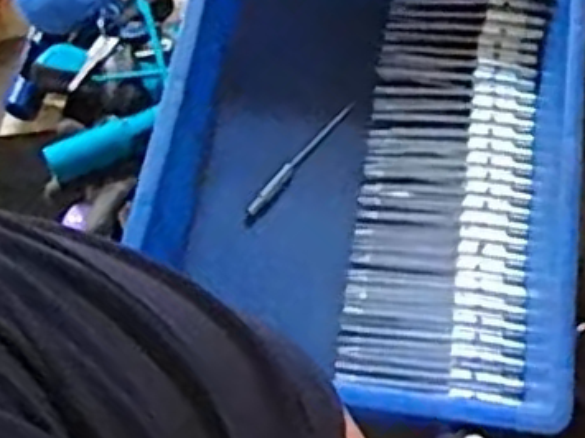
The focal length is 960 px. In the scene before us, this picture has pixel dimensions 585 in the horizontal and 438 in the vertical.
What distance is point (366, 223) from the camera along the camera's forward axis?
76.2 cm

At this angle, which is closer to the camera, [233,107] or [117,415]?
[117,415]

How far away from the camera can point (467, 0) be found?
0.784 metres

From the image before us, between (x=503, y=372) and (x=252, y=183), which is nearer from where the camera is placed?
(x=503, y=372)

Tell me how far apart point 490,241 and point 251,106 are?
23.5 centimetres

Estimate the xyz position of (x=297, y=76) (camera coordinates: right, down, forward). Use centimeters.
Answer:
(0.4, -12.2, 81.4)

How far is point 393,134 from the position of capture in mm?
776

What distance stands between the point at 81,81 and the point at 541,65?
37.0 centimetres

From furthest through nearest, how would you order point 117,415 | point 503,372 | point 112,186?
1. point 112,186
2. point 503,372
3. point 117,415

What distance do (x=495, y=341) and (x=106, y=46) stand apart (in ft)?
1.240

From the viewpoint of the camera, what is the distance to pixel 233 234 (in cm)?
76.8

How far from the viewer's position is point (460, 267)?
2.346 feet

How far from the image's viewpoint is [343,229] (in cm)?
77.1

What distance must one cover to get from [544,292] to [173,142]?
291 millimetres

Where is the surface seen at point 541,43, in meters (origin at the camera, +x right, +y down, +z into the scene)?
(0.204, -0.144, 0.765)

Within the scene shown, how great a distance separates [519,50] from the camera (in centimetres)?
77.3

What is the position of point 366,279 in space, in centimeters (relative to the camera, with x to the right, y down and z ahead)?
(5.7, 4.5, 73.0)

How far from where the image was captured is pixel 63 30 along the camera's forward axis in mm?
794

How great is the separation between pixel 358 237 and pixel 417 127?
10.4 cm

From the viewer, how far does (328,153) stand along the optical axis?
2.620ft

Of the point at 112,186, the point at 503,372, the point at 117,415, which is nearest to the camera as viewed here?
the point at 117,415

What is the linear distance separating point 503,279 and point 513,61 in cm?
18.5

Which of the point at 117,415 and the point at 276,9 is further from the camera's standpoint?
the point at 276,9
